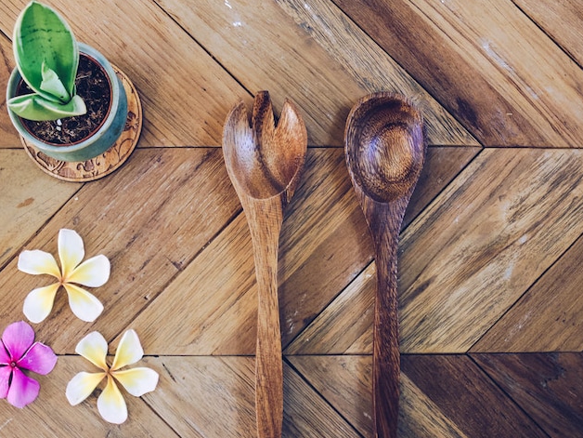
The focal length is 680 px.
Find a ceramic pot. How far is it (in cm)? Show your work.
Location: (94, 139)
Endpoints: (23, 138), (126, 101)
Span in pixels = √((126 − 23)² + (138 − 101)²) = 109 px
Real span ≈ 6.8 cm
Distance = focal length × real span / span in pixels = 680 × 6.8 / 109 = 42.4 cm
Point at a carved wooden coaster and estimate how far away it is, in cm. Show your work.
Location: (104, 158)
Endpoints: (54, 177), (141, 115)
Span in pixels = √((141 − 54)² + (177 − 115)²) = 107 px
Real span ≈ 7.4 cm
Distance = focal length × real span / span in pixels = 680 × 7.4 / 107 = 47.0 cm
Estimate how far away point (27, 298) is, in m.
0.47
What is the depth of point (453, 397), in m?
0.49
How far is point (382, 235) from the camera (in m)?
0.47
